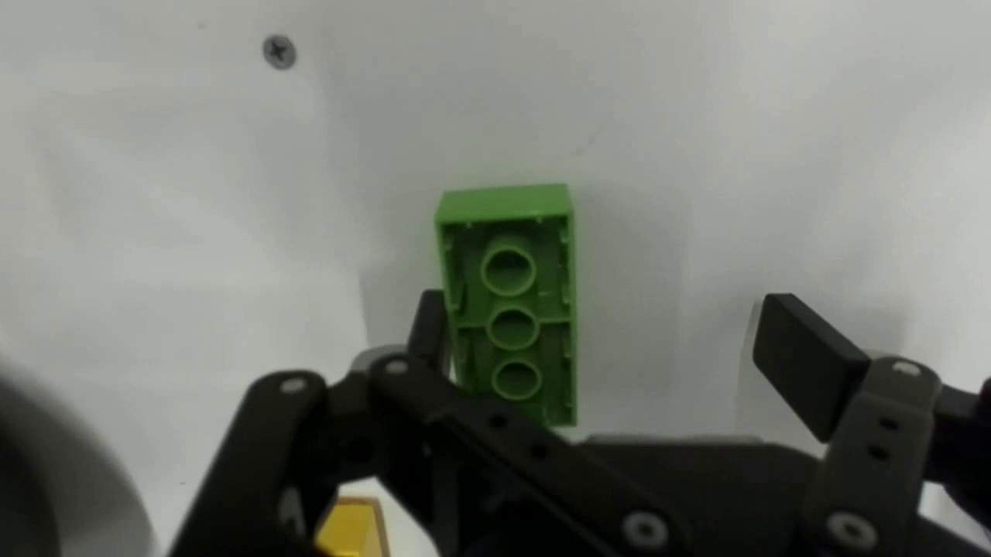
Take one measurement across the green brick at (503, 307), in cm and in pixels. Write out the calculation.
Physical size: about 3.2 cm
Edges: (447, 311), (576, 304)
Size in the image = sqrt((576 - 447)^2 + (311 - 304)^2) = 129 px
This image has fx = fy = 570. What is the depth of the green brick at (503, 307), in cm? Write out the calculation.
Depth = focal length * physical size / size in the image = 570 * 3.2 / 129 = 14.1 cm
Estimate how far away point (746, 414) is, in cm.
17.7
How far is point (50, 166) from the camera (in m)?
0.15
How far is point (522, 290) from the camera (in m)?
0.14
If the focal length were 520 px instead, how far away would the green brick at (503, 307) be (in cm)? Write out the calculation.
Depth = focal length * physical size / size in the image = 520 * 3.2 / 129 = 12.9 cm
